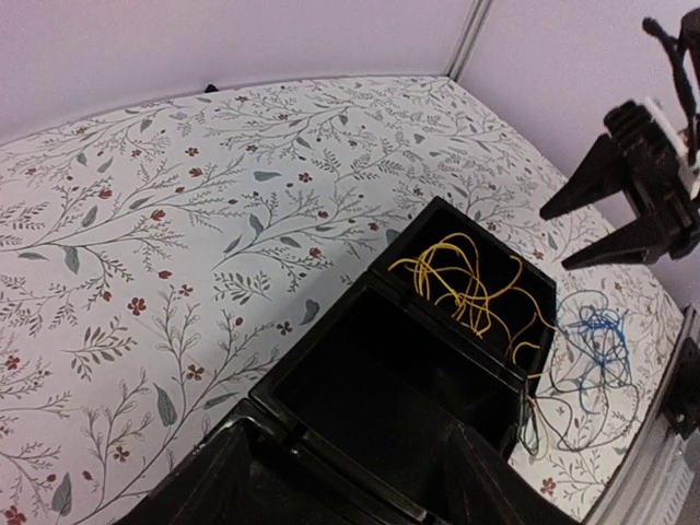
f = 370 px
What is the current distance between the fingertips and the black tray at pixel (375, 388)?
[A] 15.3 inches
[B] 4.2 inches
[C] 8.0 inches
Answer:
C
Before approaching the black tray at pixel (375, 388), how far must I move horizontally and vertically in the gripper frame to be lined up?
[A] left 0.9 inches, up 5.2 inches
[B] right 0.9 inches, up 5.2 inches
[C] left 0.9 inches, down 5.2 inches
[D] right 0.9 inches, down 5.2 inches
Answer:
D
